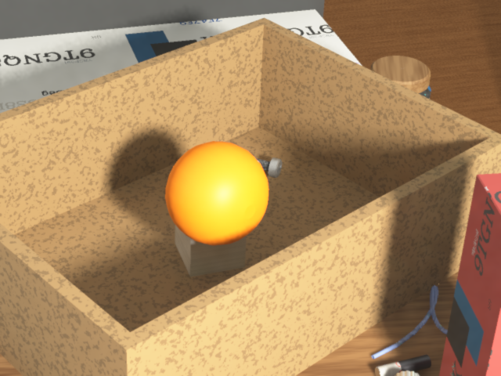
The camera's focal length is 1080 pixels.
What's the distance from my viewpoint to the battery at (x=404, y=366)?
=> Roughly 82.8cm
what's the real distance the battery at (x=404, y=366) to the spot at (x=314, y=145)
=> Roughly 31.0cm
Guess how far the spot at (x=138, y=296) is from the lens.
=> Roughly 89.4cm
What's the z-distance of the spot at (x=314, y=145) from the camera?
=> Roughly 107.4cm
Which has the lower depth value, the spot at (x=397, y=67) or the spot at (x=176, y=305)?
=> The spot at (x=176, y=305)
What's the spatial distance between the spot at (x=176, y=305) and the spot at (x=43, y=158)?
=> Roughly 18.0cm
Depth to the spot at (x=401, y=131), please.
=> Roughly 97.5cm
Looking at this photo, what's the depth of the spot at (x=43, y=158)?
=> Roughly 94.3cm
